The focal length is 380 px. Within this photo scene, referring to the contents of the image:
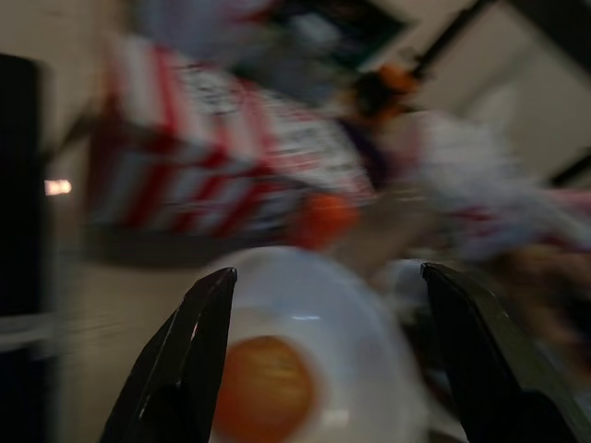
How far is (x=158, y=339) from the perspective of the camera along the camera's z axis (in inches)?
2.92

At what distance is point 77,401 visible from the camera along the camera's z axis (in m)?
0.180

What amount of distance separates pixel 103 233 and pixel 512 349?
0.782 feet

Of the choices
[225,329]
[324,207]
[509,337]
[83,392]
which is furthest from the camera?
[324,207]

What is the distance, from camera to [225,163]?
0.231 m

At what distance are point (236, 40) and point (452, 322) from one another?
1.125 feet

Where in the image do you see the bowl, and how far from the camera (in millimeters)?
(370, 322), 256 millimeters

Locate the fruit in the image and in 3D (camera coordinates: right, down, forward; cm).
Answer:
(264,388), at (-1.6, 8.8, 19.1)

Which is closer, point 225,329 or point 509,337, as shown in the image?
point 509,337

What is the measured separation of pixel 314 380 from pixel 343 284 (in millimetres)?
70

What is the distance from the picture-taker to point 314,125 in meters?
0.313

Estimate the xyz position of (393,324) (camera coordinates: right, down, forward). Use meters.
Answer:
(0.078, 0.085, 0.293)

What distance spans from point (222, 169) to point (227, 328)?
14.7 cm

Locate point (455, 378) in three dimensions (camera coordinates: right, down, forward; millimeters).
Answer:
(38, 38, 88)

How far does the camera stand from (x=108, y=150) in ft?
0.671

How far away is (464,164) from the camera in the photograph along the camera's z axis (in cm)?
42.9

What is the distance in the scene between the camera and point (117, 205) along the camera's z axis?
0.759 feet

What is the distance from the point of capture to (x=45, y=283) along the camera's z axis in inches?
8.06

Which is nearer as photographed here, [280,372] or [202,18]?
[280,372]
